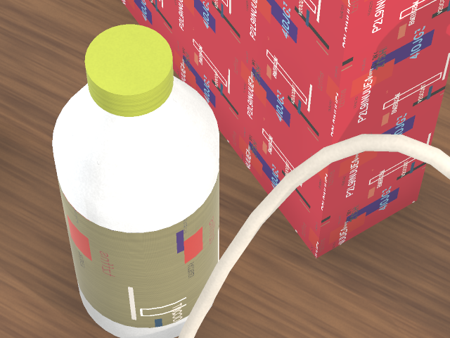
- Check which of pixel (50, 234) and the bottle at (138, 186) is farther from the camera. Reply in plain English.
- Pixel (50, 234) is more distant.
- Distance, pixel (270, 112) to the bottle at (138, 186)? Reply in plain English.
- The distance is about 10.4 centimeters.
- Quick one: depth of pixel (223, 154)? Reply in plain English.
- It's roughly 64.1 centimeters from the lens.
